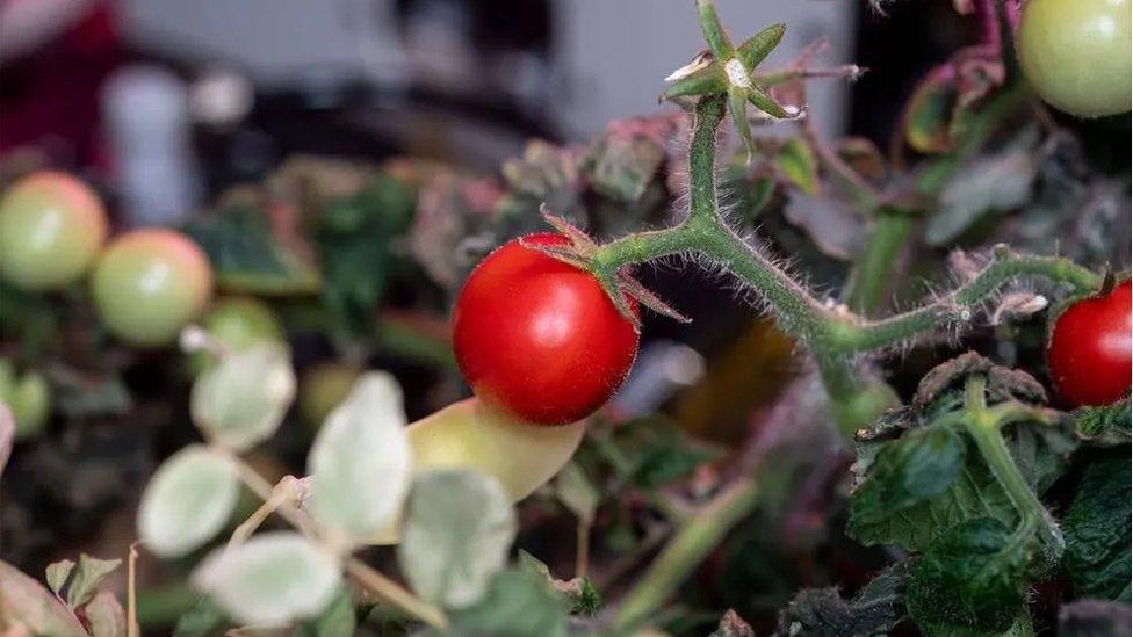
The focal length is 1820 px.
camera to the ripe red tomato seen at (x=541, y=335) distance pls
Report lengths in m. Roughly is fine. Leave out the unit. 0.23
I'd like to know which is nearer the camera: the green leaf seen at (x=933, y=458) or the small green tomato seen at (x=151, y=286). green leaf
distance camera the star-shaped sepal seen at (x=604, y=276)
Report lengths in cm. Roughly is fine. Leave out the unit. 23
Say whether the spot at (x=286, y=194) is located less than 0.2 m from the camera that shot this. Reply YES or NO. NO
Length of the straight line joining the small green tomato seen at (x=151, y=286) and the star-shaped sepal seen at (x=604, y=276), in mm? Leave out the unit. 166
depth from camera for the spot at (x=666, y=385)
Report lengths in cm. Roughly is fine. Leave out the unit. 43
